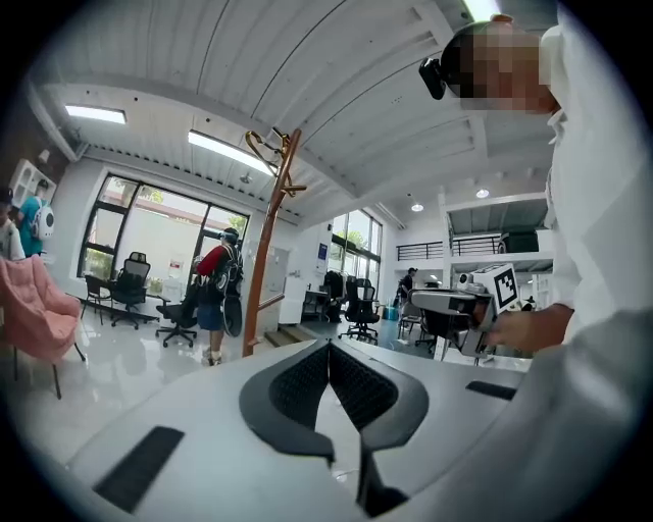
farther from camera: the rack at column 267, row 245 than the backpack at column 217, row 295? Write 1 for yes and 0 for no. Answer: 0
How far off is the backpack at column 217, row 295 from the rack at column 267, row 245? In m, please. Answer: 1.46m.
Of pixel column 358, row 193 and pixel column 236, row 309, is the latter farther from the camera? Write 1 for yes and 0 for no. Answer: 0
